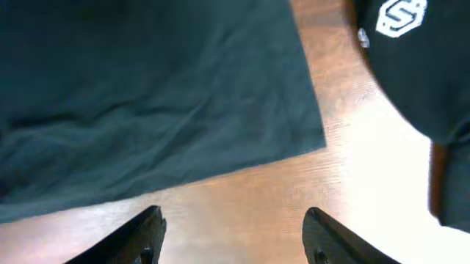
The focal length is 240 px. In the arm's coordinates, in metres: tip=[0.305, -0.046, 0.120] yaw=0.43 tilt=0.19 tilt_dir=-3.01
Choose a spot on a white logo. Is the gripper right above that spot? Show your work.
White logo: pixel (400, 16)
Where the gripper would land: (258, 122)
Error right in the picture ≈ 0.083 m
Error up in the picture ≈ 0.080 m
Picture right, in the arm's axes = (cos(yaw), sin(yaw)) = (cos(0.43), sin(0.43)) = (0.909, 0.417)
Picture up, in the arm's axes = (-sin(yaw), cos(yaw)) = (-0.417, 0.909)
Move = error right · picture right + error up · picture up = 0.083 · (0.909, 0.417) + 0.080 · (-0.417, 0.909) = (0.042, 0.107) m
Goal = tip + move = (0.305, -0.046) + (0.042, 0.107) = (0.347, 0.061) m
Length of the move = √(0.042² + 0.107²) = 0.115 m
Lined up (within 0.02 m)? 0.115 ≥ 0.02, so no
